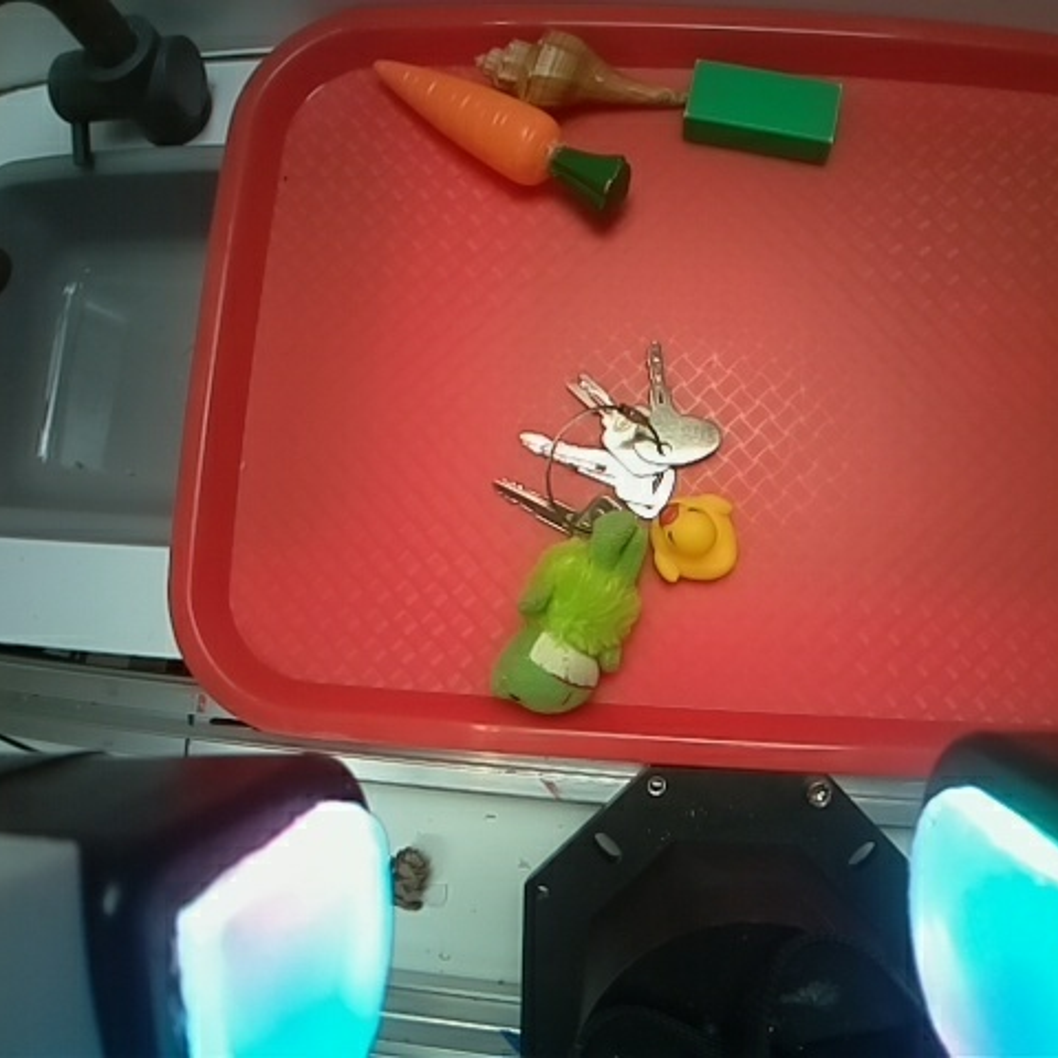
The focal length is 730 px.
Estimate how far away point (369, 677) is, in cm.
28.9
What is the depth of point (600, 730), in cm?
26.9
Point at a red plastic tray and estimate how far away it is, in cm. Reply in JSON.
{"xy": [951, 331], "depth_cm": 29.7}
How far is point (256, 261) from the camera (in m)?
0.30
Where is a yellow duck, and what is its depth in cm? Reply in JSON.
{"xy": [691, 534], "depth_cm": 28.3}
